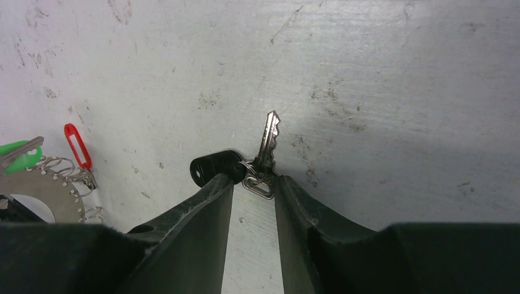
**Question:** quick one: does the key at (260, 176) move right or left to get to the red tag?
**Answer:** left

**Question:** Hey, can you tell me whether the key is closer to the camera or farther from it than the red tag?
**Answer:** closer

